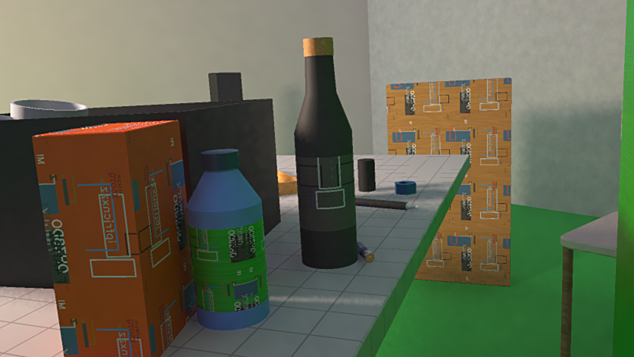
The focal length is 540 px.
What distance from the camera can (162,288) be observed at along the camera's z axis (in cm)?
39.3

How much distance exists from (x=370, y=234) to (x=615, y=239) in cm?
118.3

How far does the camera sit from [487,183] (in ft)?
7.724

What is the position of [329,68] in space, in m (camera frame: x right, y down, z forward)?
(0.012, -0.109, 0.530)

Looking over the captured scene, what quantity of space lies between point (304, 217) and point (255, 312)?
14.3 cm

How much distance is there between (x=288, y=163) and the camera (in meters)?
1.282

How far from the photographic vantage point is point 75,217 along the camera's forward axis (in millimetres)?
358

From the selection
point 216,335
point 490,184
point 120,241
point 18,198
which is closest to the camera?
point 120,241

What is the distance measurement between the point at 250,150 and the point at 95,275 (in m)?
0.293

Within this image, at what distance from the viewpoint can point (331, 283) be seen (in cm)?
51.1

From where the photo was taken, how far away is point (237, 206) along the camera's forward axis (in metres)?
0.411

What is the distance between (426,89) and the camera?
236.7 cm

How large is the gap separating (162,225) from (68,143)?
8.9 centimetres

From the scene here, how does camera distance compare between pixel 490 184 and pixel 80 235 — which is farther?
pixel 490 184

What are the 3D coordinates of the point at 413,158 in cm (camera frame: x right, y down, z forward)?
(22.2, -4.6, 124.3)

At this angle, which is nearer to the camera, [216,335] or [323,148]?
[216,335]

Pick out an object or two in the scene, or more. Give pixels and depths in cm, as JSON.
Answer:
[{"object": "battery", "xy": [365, 252], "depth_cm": 56.4}, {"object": "marker", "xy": [384, 204], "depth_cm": 78.3}, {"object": "bottle", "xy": [324, 165], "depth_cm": 52.9}]

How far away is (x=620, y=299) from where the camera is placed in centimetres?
115.0
